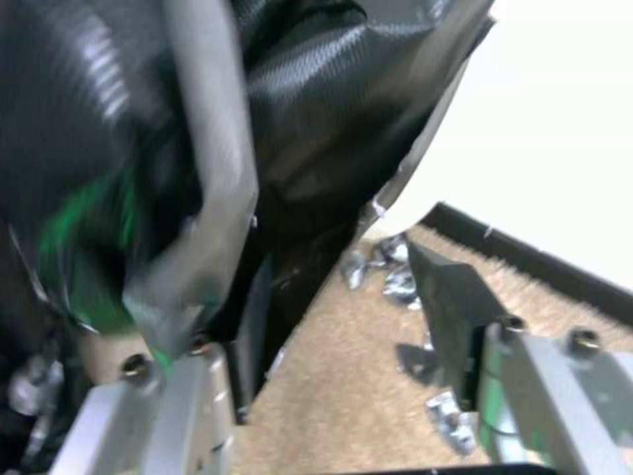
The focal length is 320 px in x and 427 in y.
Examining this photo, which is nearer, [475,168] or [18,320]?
[18,320]

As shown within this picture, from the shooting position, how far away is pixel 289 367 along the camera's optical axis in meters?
0.457

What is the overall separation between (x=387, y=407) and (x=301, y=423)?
0.381 ft

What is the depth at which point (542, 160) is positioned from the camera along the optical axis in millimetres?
443

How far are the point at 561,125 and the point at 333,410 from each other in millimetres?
407

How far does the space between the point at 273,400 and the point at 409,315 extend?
0.740ft

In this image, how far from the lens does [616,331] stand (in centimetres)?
49.6

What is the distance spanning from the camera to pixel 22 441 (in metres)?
0.341

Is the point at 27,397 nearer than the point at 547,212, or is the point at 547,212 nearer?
the point at 27,397

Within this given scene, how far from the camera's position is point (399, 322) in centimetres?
49.1

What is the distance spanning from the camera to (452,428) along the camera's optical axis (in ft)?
1.363

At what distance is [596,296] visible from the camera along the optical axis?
0.499m

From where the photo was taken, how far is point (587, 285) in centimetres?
49.9

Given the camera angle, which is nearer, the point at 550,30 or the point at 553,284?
the point at 550,30

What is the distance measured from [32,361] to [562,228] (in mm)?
703

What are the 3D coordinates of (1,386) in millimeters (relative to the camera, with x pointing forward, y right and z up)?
(330, -329, -114)

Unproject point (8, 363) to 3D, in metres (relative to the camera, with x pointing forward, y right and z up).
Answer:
(0.335, -0.326, -0.097)

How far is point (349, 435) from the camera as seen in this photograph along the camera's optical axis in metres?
0.413

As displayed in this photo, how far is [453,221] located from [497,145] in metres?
0.128

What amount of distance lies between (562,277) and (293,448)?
464 millimetres

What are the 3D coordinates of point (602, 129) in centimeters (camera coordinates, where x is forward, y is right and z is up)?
(39.0, 34.9, 10.2)
